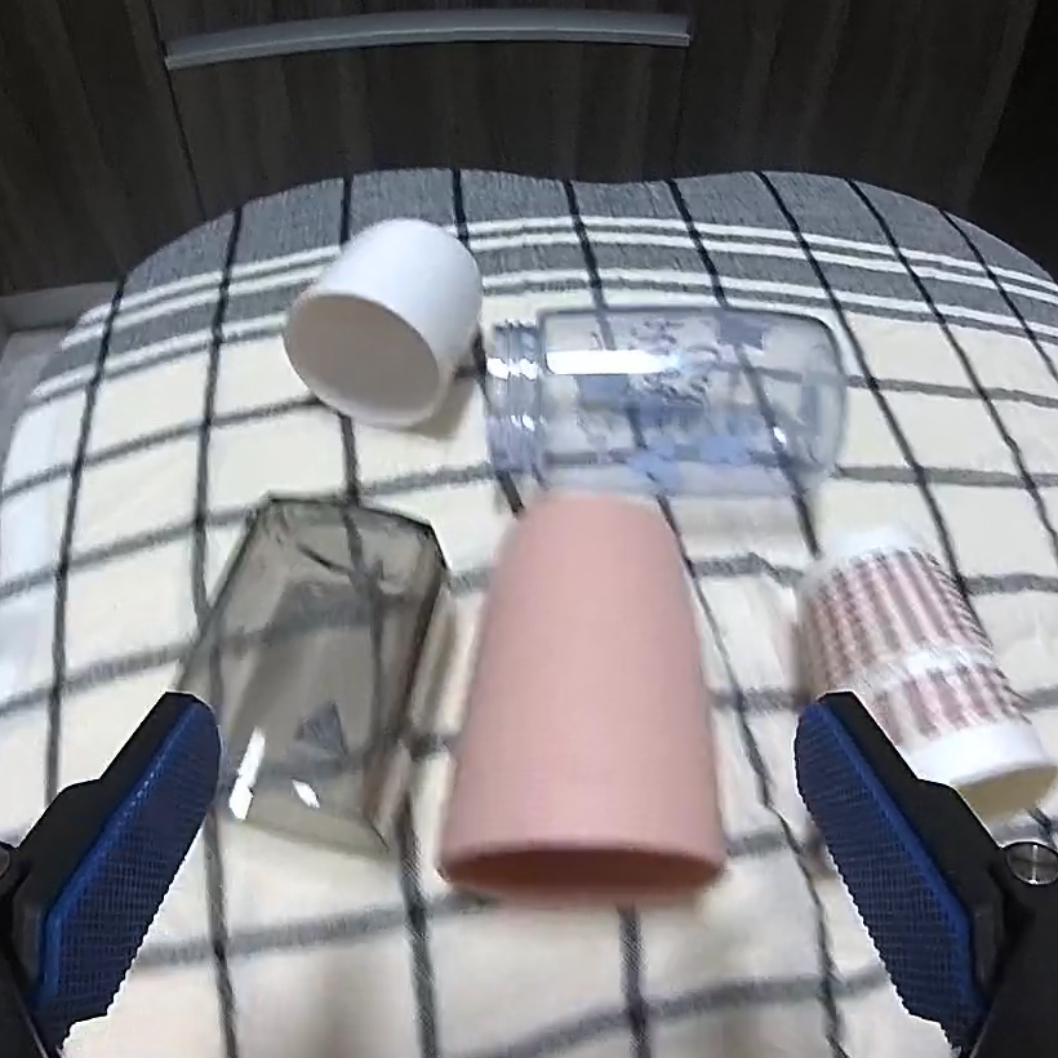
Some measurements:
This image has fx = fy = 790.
To line the white cup at (390, 318) up horizontally with the pink cup at (583, 783) in the image, which way should it not slide, left or right?
Answer: left
Turned a quarter turn counterclockwise, would the white cup at (390, 318) sit above the pink cup at (583, 783) in the picture?
Answer: no
